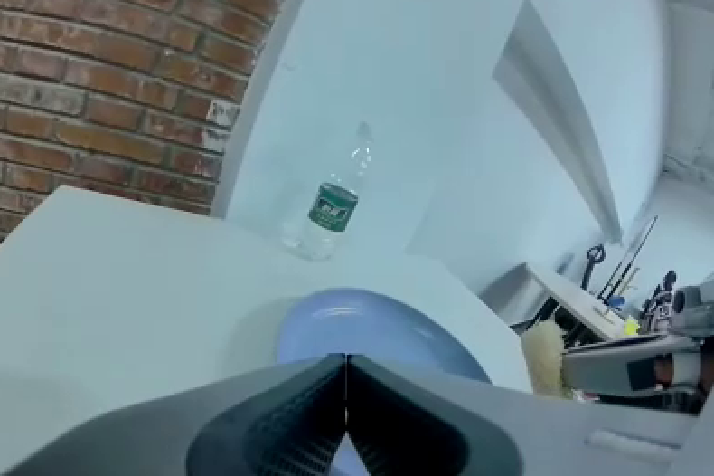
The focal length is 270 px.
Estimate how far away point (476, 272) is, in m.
1.292
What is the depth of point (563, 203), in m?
1.440
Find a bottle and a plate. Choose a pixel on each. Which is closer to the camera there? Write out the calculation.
Bottle: pixel (335, 203), depth ~ 39.0 cm
Plate: pixel (355, 321), depth ~ 30.7 cm
Depths: 30.7 < 39.0
Closer: plate
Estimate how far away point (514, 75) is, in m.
0.777
